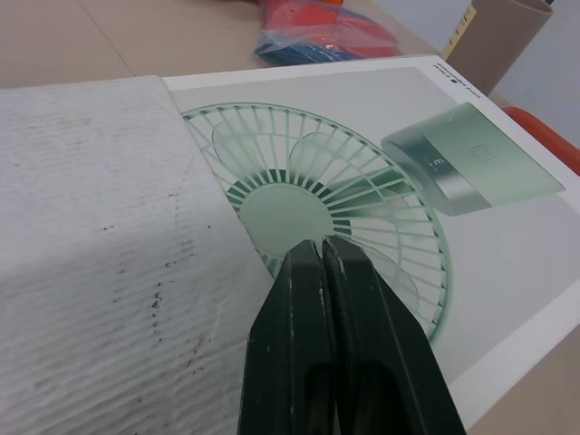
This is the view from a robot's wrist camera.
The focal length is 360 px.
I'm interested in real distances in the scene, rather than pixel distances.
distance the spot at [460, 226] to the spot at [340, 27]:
11.6 in
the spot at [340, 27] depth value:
14.0 in
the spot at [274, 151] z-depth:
5.3 in
